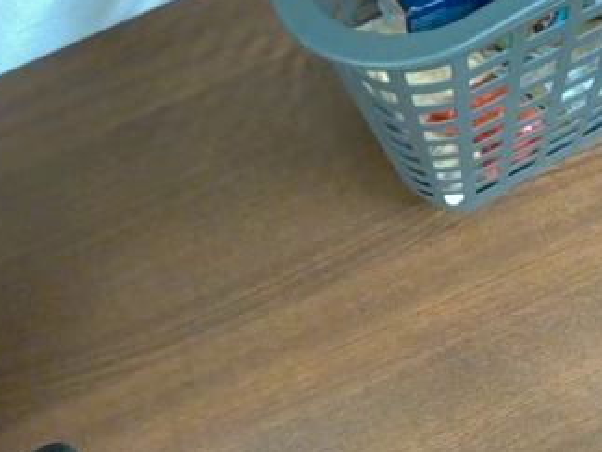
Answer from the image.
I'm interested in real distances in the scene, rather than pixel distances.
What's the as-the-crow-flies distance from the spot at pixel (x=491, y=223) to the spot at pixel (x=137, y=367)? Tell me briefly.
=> 0.344 meters
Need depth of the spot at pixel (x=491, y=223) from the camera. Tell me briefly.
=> Close to 0.523 meters.
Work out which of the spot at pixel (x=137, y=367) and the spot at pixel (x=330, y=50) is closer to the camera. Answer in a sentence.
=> That would be the spot at pixel (x=330, y=50).
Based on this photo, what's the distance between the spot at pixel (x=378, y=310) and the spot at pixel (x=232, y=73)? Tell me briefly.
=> Somewhere around 0.321 meters.
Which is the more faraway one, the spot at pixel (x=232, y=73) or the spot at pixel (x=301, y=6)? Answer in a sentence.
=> I'd go with the spot at pixel (x=232, y=73).
